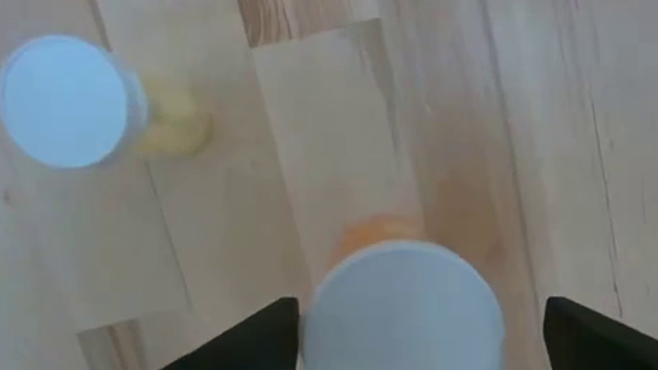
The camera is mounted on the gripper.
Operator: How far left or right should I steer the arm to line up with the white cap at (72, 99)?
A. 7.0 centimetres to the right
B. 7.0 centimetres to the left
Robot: B.
